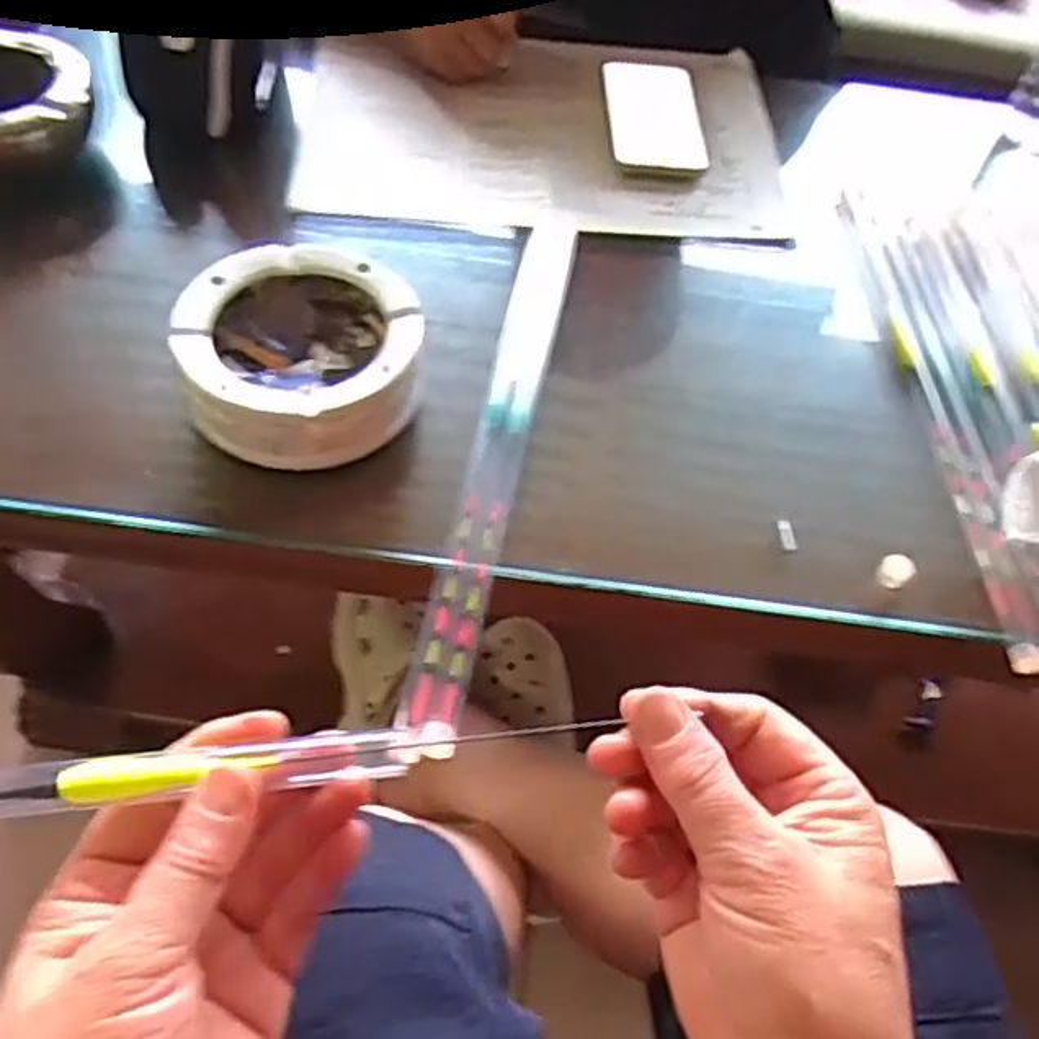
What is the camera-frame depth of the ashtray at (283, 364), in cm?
56.5
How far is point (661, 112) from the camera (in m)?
0.791
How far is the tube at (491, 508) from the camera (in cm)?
57.0
